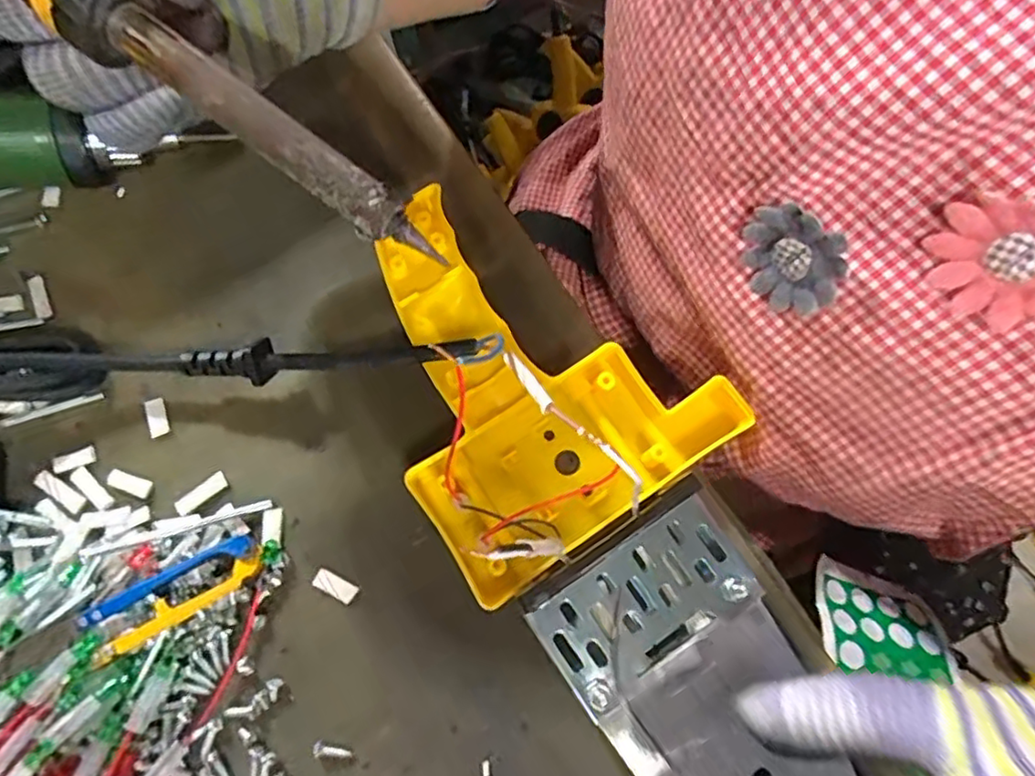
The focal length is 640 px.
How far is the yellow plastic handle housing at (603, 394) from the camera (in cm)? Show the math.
Opposite edges: (408, 204), (629, 511)
Real span ≈ 15.7 cm
Span in the image = √((629 − 408)² + (511 − 204)²) = 378 px
Depth = focal length × real span / span in the image = 640 × 15.7 / 378 = 26.6 cm
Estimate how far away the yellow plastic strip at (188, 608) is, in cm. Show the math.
Opposite edges: (94, 657), (259, 560)
Real span ≈ 7.3 cm
Span in the image = √((259 − 94)² + (657 − 560)²) = 191 px
Depth = focal length × real span / span in the image = 640 × 7.3 / 191 = 24.5 cm
